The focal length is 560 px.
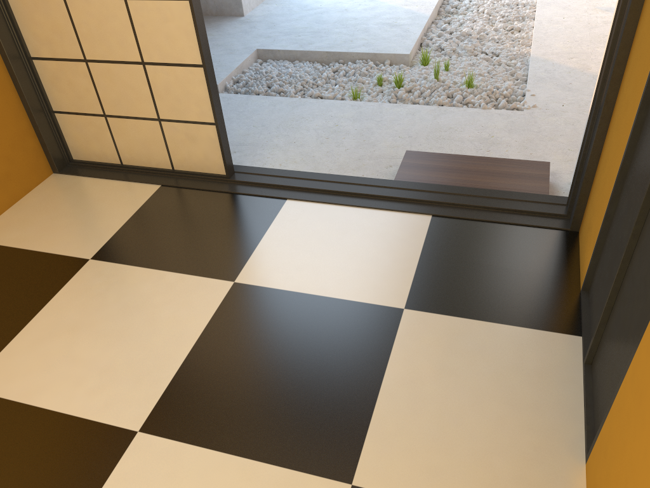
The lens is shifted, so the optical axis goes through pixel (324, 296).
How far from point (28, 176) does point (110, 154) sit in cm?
41

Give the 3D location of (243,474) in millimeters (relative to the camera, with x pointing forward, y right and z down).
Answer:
(1546, -225, 489)

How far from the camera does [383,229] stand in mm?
2346

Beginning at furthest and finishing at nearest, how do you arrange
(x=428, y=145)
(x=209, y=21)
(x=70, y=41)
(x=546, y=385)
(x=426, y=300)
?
(x=209, y=21) → (x=428, y=145) → (x=70, y=41) → (x=426, y=300) → (x=546, y=385)

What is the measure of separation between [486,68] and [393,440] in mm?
3226

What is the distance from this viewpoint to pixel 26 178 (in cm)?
276

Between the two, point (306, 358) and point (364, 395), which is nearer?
point (364, 395)

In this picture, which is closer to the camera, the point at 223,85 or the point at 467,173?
the point at 467,173

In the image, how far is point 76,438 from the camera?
65.9 inches

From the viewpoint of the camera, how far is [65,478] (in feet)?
5.17

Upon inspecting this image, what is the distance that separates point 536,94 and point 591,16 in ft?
5.34

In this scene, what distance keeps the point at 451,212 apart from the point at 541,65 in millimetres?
2129

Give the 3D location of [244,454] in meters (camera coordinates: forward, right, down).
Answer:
(1.59, -0.23, 0.45)

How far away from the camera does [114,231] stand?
8.13 feet

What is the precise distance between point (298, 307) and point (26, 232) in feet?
4.54

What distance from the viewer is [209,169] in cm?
273

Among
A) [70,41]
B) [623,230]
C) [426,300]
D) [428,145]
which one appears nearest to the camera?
[623,230]

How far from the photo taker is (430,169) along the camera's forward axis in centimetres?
274

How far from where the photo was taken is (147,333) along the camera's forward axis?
1983mm

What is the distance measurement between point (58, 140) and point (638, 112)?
8.54 feet

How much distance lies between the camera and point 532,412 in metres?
1.63

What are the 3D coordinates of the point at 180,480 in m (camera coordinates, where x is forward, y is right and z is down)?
(1.55, -0.40, 0.50)

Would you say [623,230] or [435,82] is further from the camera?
[435,82]
